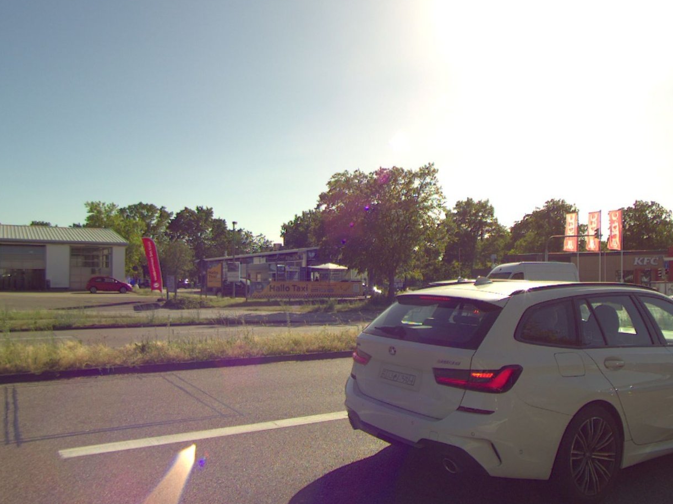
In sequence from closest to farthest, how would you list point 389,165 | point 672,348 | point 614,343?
point 614,343, point 672,348, point 389,165

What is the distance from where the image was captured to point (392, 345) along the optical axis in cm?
378

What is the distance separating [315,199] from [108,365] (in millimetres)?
24649

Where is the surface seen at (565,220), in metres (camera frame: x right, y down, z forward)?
(24.41, -3.25, 58.89)

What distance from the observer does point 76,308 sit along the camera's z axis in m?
23.3

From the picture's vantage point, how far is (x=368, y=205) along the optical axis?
3312 centimetres

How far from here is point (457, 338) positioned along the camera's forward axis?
3521 mm

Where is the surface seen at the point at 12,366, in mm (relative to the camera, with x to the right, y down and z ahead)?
(-4545, 1538, 7381)

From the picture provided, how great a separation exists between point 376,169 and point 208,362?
25773 mm

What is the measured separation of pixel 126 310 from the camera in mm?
23830

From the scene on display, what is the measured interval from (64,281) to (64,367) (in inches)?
1939

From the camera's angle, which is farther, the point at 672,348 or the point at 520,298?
the point at 672,348

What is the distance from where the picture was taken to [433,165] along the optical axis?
33.8 m

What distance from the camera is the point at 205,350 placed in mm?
8962

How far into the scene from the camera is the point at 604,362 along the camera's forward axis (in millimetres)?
3811

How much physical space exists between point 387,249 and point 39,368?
27.5 meters

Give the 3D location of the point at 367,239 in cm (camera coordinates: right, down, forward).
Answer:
(175, -64, 3045)

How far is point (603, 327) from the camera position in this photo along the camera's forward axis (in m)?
3.89

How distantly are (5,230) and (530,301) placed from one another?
189 feet

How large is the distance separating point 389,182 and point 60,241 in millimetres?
35243

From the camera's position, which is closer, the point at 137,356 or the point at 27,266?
the point at 137,356

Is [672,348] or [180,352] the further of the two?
[180,352]

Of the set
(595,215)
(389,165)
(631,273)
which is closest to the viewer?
(389,165)
